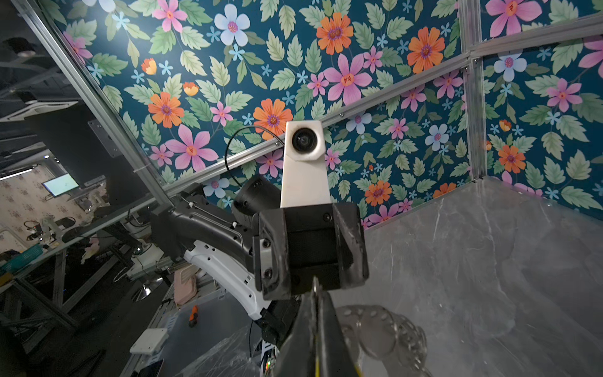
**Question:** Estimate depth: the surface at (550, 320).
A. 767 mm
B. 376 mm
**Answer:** B.

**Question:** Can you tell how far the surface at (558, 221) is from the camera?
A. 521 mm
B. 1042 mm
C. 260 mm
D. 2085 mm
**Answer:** A.

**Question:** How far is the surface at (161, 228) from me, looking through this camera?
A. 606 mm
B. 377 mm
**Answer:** B.

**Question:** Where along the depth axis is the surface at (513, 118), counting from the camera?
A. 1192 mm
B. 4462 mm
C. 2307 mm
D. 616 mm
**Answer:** D.

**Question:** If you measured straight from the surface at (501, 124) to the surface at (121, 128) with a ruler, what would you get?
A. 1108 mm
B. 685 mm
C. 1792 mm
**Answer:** A.

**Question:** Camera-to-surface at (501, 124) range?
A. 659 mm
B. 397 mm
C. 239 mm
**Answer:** A.

